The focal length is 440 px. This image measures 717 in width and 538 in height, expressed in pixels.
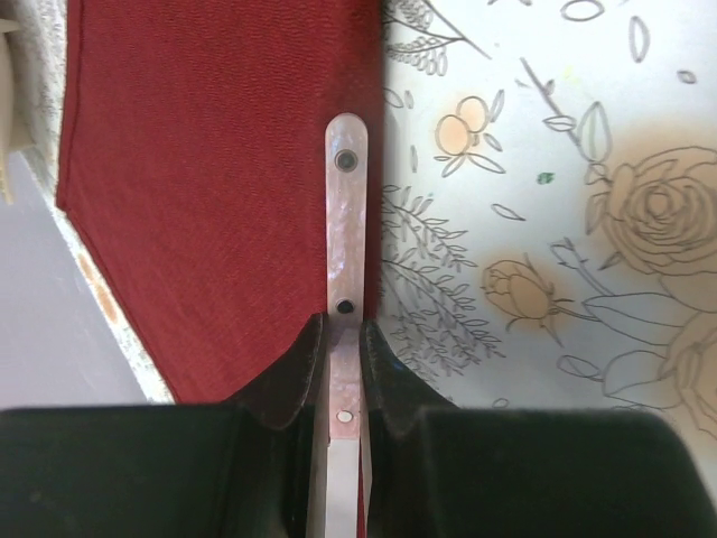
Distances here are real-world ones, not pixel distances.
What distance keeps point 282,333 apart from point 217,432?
6.59 inches

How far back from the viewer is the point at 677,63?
0.258 feet

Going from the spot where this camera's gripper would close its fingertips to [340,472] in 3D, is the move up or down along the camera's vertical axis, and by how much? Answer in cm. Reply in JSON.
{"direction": "down", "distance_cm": 6.1}

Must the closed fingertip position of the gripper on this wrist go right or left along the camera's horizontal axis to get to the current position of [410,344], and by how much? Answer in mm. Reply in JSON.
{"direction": "right", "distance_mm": 22}

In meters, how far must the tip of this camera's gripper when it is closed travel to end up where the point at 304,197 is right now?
0.05

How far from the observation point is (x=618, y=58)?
0.08 metres

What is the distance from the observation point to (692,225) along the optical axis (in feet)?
0.28

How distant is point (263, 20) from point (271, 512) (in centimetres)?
14.1

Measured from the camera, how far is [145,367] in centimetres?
39.9

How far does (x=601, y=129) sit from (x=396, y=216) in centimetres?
6.0

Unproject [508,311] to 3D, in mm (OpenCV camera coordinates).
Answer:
(44, 10, 121)

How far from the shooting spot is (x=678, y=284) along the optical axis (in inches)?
3.58

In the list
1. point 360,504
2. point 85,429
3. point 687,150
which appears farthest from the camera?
point 360,504

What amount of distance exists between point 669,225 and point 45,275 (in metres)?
0.50

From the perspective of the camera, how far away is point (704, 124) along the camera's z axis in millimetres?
79

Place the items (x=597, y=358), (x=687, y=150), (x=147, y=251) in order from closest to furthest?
(x=687, y=150) < (x=597, y=358) < (x=147, y=251)

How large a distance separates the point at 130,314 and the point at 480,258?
0.32 m

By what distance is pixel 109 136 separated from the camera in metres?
0.26

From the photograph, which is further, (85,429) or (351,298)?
(351,298)

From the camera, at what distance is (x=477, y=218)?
11.7cm

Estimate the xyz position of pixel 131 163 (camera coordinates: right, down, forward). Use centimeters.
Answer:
(-12.4, -6.3, 24.8)

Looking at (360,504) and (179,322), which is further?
(179,322)

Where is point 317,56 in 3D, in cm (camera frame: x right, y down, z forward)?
(-1.0, -6.4, 12.9)

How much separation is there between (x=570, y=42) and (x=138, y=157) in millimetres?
222

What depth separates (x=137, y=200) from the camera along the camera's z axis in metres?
0.26

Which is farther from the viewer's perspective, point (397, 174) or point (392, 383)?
point (397, 174)

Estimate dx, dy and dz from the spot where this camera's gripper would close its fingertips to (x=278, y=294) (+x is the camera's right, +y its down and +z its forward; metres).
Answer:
(-0.030, -0.009, 0.042)
